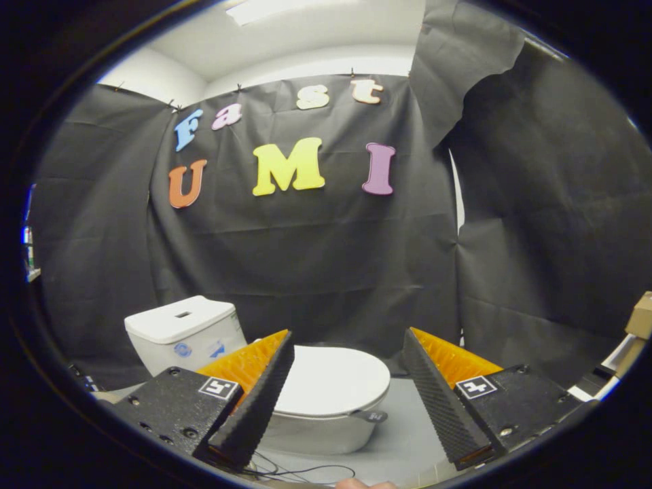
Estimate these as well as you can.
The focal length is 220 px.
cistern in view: true
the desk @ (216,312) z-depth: not in the image
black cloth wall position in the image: (318,272)
